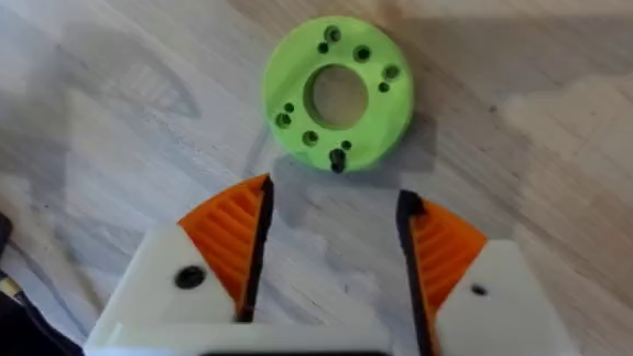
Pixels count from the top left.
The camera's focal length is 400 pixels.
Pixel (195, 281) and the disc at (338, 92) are 0.15 metres apart.
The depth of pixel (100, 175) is 0.30 metres.
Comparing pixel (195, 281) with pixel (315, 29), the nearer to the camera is pixel (195, 281).
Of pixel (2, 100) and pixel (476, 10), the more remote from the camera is pixel (2, 100).
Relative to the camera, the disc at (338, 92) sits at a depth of 0.24 metres.
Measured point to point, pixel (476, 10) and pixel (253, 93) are 0.14 metres apart.
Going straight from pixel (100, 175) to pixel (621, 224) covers 0.35 metres.
